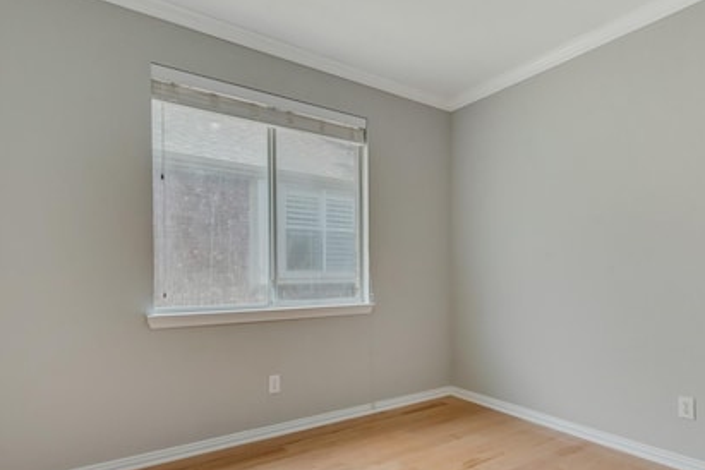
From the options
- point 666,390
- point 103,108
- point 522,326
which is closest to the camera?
point 666,390

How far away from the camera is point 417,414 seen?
10.2ft

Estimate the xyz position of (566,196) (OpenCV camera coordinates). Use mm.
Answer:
(1424, -247, 2753)

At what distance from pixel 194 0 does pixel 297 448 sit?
8.43ft

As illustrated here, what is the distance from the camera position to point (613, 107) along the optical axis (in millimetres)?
2523

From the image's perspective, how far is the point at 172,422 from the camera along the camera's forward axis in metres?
2.51

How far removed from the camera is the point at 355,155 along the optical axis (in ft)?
11.1

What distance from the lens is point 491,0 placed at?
2.41 metres

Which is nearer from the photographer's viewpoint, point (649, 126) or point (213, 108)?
point (649, 126)

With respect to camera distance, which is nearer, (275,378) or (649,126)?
(649,126)

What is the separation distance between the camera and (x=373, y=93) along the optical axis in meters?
3.42

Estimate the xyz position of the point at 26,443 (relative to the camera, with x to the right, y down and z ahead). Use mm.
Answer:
(-1508, 997, 2197)

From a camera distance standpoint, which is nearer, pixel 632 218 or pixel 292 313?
pixel 632 218

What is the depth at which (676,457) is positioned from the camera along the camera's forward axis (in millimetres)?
2028

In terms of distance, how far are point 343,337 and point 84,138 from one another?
1.88m

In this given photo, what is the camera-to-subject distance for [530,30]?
2647 millimetres

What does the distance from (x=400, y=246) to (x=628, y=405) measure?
1896 mm

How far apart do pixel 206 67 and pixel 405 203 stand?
161 centimetres

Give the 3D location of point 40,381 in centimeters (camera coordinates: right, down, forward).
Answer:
(-146, 72, 225)

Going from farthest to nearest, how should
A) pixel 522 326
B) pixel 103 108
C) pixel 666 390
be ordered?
pixel 522 326 > pixel 103 108 > pixel 666 390

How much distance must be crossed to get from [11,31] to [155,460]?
222cm

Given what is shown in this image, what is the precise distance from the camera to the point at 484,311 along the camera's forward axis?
10.9 ft

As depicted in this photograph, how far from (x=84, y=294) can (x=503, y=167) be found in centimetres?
275
